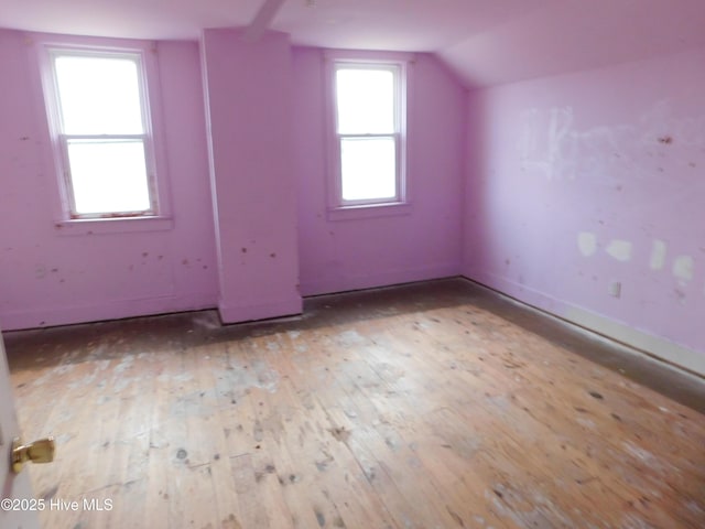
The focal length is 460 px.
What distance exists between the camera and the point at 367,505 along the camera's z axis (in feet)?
6.05

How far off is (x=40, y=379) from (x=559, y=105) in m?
4.16

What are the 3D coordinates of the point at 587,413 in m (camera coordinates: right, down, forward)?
(1.23, 0.78, 2.42)

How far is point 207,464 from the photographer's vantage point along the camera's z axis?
6.89 feet

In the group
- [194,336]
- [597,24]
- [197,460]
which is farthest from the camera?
[194,336]

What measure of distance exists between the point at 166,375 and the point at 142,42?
2.55m

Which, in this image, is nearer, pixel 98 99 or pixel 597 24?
pixel 597 24

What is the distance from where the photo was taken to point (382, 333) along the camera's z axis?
3586 millimetres

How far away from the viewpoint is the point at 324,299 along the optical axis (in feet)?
14.5

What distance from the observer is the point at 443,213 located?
16.1ft

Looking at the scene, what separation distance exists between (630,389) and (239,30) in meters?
3.51

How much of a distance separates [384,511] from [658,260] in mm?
2418

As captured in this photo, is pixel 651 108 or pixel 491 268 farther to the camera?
pixel 491 268

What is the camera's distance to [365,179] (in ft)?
14.9

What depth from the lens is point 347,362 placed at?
311 centimetres

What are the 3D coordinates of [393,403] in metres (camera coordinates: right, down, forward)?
(0.23, 0.78, 2.58)

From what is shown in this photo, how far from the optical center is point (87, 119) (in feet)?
12.0

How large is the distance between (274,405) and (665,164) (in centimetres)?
279

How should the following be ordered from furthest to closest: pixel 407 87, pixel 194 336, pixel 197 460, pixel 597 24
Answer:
pixel 407 87 → pixel 194 336 → pixel 597 24 → pixel 197 460

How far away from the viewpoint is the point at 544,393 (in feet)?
8.64

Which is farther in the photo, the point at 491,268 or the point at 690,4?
the point at 491,268

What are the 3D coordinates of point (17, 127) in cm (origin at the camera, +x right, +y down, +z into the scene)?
(-252, -103, 346)

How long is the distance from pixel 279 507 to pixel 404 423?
80cm
